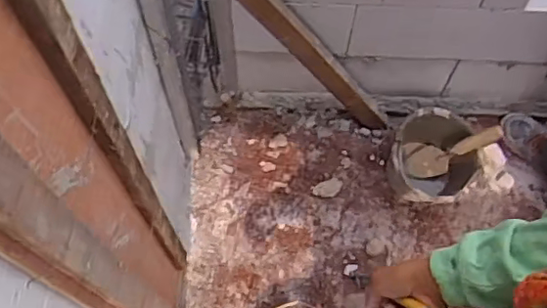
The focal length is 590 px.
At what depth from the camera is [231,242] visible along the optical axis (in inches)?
60.29

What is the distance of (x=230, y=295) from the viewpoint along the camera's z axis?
1473mm

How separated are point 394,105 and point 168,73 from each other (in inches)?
28.44

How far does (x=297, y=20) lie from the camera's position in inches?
51.96

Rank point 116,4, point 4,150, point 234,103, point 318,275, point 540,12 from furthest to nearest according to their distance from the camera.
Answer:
point 234,103
point 318,275
point 540,12
point 116,4
point 4,150

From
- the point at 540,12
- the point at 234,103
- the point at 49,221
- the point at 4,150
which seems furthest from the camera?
the point at 234,103

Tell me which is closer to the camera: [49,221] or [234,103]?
[49,221]

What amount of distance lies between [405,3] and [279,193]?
59.5cm

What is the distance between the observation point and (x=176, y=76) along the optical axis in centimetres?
119.0

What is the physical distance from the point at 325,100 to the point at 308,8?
406 millimetres

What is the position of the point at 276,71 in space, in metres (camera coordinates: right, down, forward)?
(0.008, -0.221, 1.583)

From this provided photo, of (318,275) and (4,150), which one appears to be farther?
(318,275)

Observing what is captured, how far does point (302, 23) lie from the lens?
1.336 m

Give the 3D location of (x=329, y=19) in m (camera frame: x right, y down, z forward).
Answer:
(0.126, -0.306, 1.337)

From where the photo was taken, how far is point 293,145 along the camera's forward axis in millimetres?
1652

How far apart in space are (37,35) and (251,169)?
1107mm

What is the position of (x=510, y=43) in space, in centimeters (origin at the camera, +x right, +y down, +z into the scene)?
(56.2, -26.3, 140.9)

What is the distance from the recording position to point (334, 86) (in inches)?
61.71

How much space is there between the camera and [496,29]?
136.3cm

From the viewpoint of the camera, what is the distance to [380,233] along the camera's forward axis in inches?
60.49

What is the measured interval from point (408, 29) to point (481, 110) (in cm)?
41.8

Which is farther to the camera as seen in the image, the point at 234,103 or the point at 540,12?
the point at 234,103

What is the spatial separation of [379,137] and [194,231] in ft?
1.915
